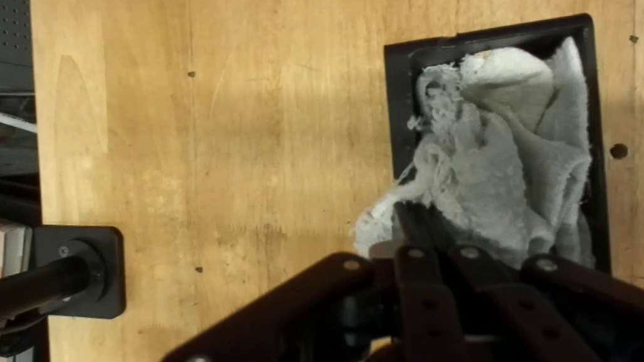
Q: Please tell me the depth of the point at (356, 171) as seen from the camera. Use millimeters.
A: I'd say 333 millimeters.
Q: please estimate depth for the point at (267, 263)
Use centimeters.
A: Maybe 35.7 centimeters.
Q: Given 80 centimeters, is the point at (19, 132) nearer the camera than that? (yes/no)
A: no
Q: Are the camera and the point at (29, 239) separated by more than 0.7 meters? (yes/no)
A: yes
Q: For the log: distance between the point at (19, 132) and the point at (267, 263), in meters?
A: ~1.510 meters
